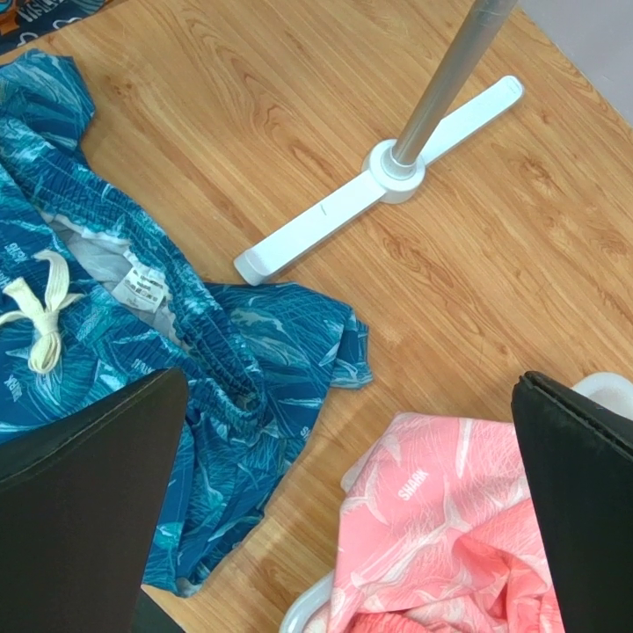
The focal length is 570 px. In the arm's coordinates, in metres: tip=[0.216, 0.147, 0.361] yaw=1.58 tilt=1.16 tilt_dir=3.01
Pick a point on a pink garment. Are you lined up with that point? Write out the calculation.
Pink garment: pixel (439, 559)
Going straight down, the gripper lands at: (238, 432)
Gap right in the picture ≈ 0.124 m
Gap up in the picture ≈ -0.082 m
Picture right, in the arm's axes = (cos(yaw), sin(yaw)) = (cos(1.58), sin(1.58)) = (-0.009, 1.000)
Picture up, in the arm's axes = (-sin(yaw), cos(yaw)) = (-1.000, -0.009)
Move = gap right * picture right + gap up * picture up = 0.124 * (-0.009, 1.000) + (-0.082) * (-1.000, -0.009) = (0.081, 0.125) m
New position = tip + move = (0.216, 0.147) + (0.081, 0.125) = (0.297, 0.272) m
Distance to move = sqrt(0.081^2 + 0.125^2) = 0.149 m
Lined up (within 0.02 m)? 0.149 >= 0.02, so no
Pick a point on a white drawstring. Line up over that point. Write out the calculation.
White drawstring: pixel (60, 297)
Going straight down, the gripper lands at: (238, 432)
Gap right in the picture ≈ -0.128 m
Gap up in the picture ≈ 0.093 m
Picture right, in the arm's axes = (cos(yaw), sin(yaw)) = (cos(1.58), sin(1.58)) = (-0.009, 1.000)
Picture up, in the arm's axes = (-sin(yaw), cos(yaw)) = (-1.000, -0.009)
Move = gap right * picture right + gap up * picture up = -0.128 * (-0.009, 1.000) + 0.093 * (-1.000, -0.009) = (-0.092, -0.129) m
New position = tip + move = (0.216, 0.147) + (-0.092, -0.129) = (0.124, 0.018) m
Distance to move = sqrt((-0.092)^2 + (-0.129)^2) = 0.158 m
Already lined up (within 0.02 m)? 0.158 >= 0.02, so no
